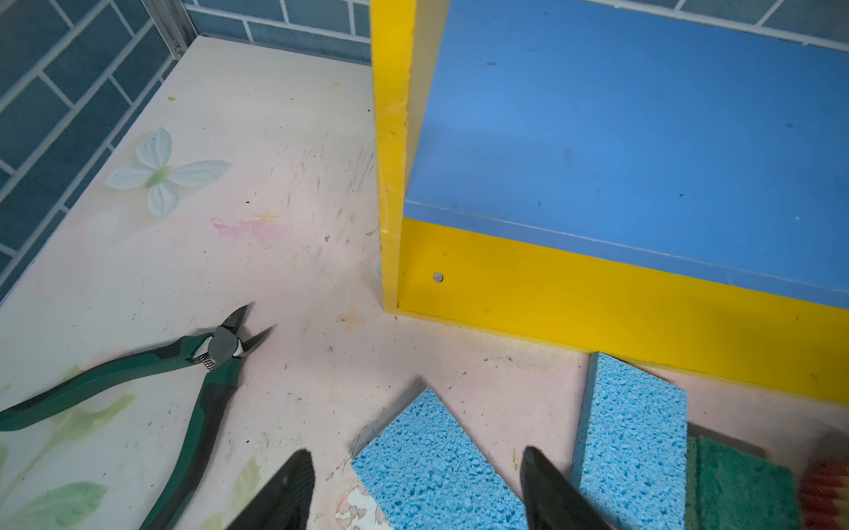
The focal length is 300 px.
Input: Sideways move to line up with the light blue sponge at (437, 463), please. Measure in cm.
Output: right by 1.9
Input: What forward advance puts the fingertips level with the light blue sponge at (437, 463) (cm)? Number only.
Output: 7.8
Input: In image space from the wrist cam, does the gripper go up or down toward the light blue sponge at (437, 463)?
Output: down
